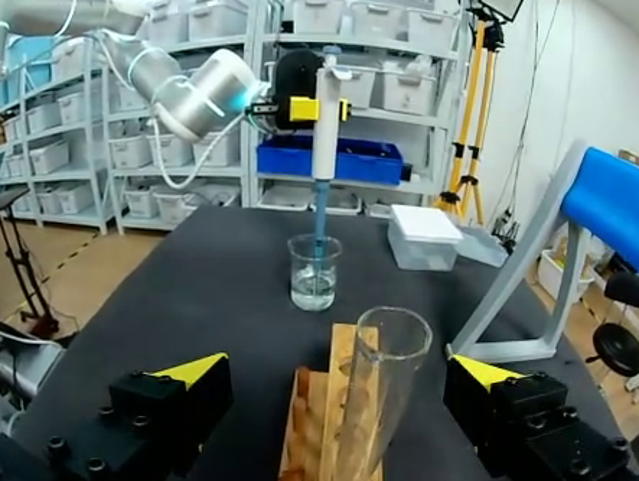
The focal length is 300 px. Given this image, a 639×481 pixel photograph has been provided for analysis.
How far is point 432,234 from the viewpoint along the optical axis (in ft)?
1.52

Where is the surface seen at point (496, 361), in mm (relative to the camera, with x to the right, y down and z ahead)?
(214, 146, 302)

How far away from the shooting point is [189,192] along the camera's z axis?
2010 mm

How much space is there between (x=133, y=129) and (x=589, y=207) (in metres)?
2.90

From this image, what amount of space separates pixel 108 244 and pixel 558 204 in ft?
8.41

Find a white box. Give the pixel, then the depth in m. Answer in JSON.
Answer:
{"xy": [426, 236], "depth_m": 0.461}

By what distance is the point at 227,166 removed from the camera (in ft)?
6.05

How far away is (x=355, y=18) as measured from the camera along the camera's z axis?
1.38 metres

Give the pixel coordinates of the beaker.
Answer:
(313,272)

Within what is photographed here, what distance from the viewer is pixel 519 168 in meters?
2.10

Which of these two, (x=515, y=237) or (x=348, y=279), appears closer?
(x=348, y=279)

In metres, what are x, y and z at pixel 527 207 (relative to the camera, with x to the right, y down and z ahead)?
(1.837, -0.317, 2.244)

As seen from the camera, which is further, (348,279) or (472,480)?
(348,279)

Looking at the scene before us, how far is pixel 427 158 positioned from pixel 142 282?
2113 mm

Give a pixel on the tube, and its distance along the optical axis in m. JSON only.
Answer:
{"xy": [378, 392], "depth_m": 0.075}

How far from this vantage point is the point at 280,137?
2.12 metres

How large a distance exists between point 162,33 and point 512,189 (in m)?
2.89

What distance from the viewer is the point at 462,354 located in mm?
300

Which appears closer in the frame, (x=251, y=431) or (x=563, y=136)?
(x=251, y=431)

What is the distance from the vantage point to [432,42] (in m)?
1.37
